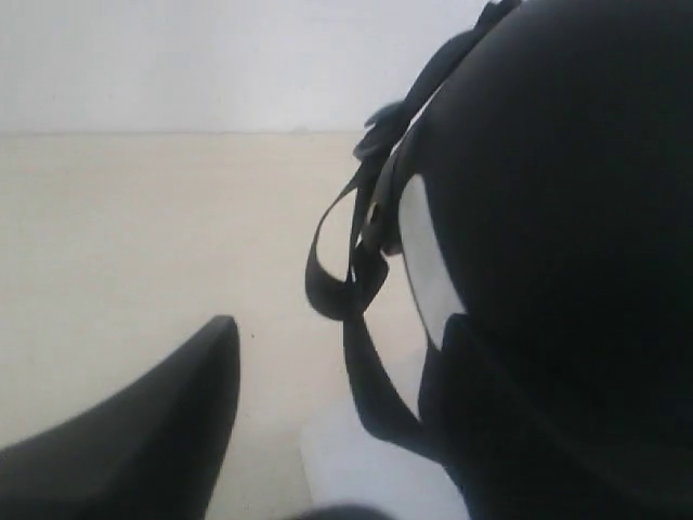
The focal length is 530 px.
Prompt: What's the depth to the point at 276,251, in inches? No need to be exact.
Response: 22

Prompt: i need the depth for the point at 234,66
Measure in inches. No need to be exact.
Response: 24

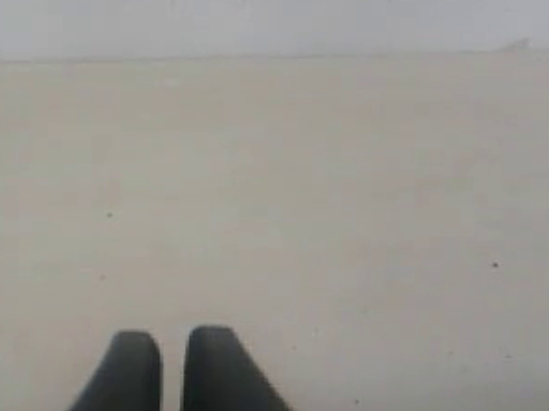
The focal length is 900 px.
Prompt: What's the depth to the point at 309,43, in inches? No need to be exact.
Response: 29

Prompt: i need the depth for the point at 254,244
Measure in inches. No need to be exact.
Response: 19

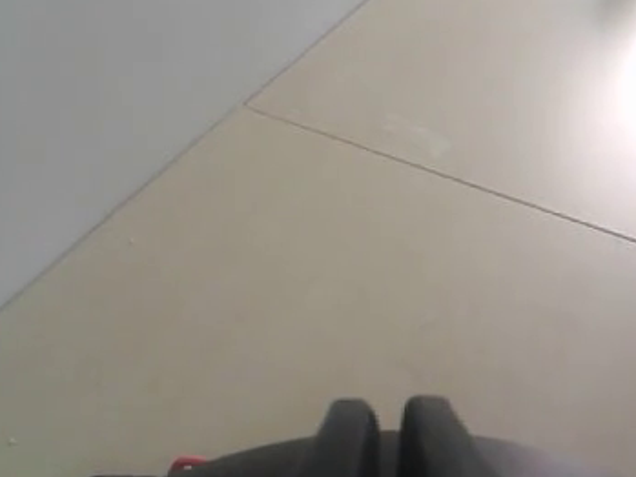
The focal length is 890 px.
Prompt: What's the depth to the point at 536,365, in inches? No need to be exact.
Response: 26

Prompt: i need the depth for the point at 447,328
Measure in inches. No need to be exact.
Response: 27

